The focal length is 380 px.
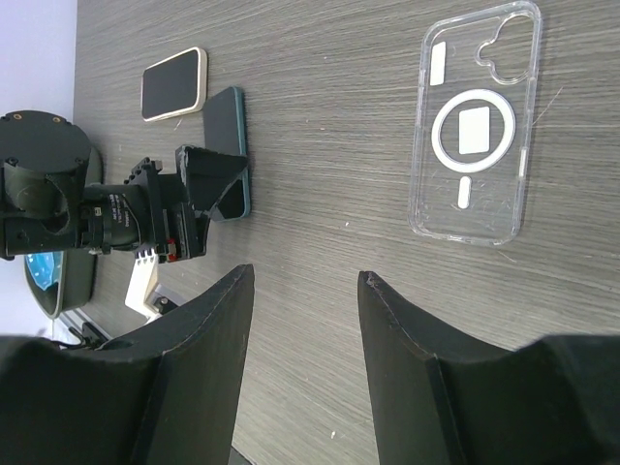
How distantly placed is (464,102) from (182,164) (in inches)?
9.26

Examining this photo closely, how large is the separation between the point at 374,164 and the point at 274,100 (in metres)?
0.140

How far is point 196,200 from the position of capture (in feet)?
1.124

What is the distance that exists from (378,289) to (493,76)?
20.5 cm

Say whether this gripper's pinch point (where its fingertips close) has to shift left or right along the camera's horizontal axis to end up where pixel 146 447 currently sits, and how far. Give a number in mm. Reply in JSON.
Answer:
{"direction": "left", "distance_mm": 24}

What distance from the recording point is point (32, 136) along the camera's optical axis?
247mm

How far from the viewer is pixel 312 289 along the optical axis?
35.9 centimetres

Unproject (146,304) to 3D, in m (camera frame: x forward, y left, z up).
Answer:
(0.342, 0.149, -0.066)

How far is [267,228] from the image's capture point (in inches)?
15.62

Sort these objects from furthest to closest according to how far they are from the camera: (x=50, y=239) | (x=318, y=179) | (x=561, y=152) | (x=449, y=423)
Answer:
(x=318, y=179) > (x=50, y=239) > (x=561, y=152) > (x=449, y=423)

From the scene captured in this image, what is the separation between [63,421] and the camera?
0.041 m

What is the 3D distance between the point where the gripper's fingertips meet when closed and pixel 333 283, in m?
0.196

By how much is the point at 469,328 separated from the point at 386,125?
0.545ft

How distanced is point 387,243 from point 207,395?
237 millimetres

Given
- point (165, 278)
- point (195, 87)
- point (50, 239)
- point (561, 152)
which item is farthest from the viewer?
point (165, 278)

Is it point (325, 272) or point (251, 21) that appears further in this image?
point (251, 21)

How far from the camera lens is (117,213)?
30.8 cm

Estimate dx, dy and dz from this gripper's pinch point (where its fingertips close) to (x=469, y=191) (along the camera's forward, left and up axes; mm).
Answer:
(111, -112, 46)

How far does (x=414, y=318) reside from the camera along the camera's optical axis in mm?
93

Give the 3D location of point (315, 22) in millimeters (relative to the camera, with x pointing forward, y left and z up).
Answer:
(349, -4, 194)

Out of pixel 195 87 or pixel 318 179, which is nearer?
pixel 318 179

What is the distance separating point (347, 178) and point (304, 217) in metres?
0.060

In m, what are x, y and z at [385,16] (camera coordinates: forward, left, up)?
(0.301, -0.059, 0.172)

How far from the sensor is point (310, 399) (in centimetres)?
36.3

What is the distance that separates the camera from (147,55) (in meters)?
0.561

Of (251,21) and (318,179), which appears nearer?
(318,179)

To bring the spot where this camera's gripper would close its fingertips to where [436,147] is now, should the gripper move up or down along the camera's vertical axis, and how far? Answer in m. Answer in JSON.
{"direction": "up", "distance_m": 0.079}
